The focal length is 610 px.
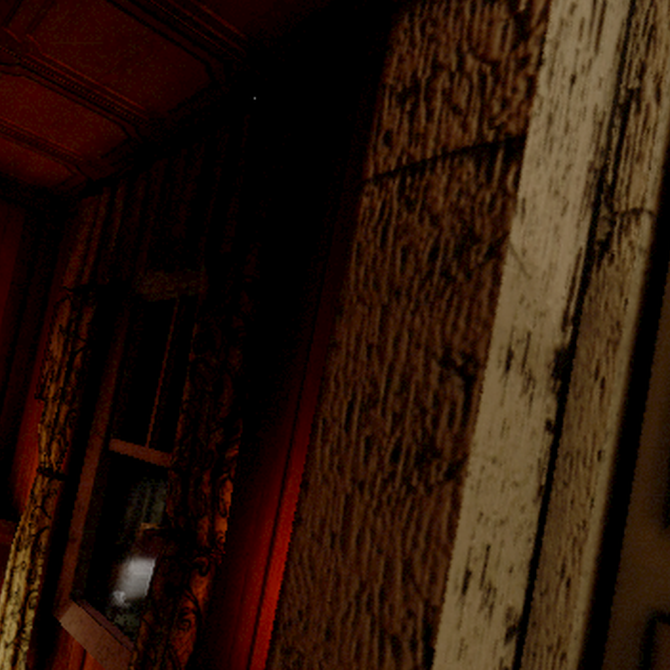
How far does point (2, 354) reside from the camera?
13.6ft

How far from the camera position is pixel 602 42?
2.12 ft

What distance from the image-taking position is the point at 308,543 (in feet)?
2.07

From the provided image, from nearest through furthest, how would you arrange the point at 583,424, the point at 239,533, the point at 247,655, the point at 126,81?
the point at 583,424
the point at 247,655
the point at 239,533
the point at 126,81

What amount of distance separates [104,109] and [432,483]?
2952mm

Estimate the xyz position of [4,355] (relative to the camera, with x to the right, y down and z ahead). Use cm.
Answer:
(-215, 17, 415)

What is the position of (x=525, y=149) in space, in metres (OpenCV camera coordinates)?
(0.17, -0.16, 0.56)

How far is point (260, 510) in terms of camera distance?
1.85 m

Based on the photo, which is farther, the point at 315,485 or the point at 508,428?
the point at 315,485

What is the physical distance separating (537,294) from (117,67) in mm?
2527

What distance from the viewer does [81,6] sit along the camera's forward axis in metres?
2.33

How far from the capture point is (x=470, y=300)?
21.9 inches

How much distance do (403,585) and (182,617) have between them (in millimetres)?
1461

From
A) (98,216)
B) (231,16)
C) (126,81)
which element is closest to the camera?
(231,16)

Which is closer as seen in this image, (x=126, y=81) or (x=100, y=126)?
(x=126, y=81)

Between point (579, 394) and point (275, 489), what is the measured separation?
136cm

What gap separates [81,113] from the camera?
10.2 feet

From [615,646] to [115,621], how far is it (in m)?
2.46

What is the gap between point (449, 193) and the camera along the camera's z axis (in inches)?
24.3

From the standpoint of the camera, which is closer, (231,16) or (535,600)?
(535,600)

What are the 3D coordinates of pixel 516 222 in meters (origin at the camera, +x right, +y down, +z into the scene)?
(0.16, -0.10, 0.55)

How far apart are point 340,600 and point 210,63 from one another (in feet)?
7.62

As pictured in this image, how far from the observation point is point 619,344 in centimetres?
59
